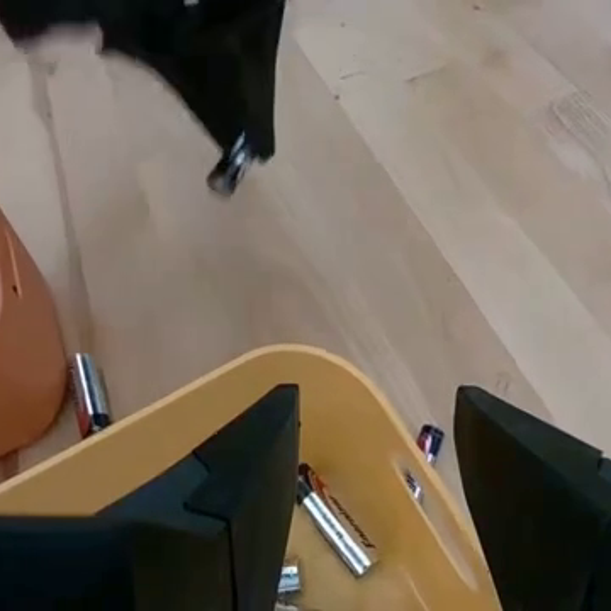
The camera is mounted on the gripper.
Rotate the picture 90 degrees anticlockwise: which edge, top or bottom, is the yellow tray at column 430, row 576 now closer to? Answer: Top
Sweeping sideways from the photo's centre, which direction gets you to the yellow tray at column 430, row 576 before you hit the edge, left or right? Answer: Right
